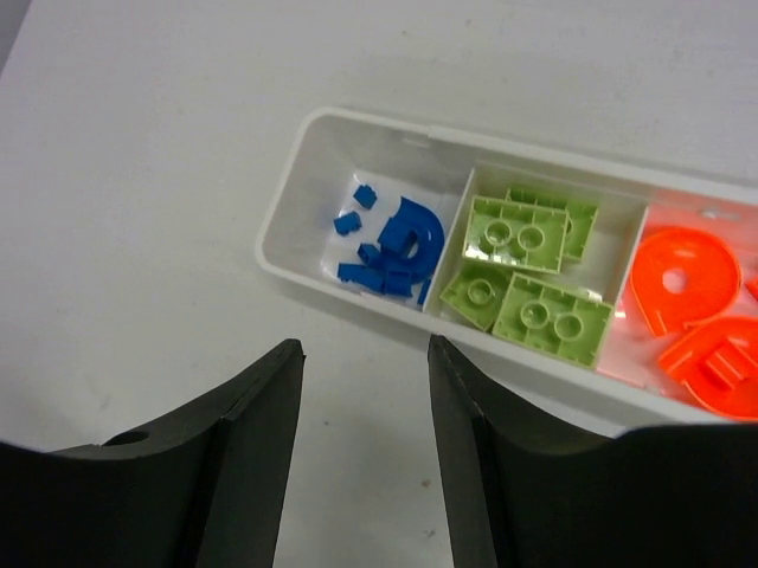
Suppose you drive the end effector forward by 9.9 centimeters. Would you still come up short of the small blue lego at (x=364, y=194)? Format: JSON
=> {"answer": true}
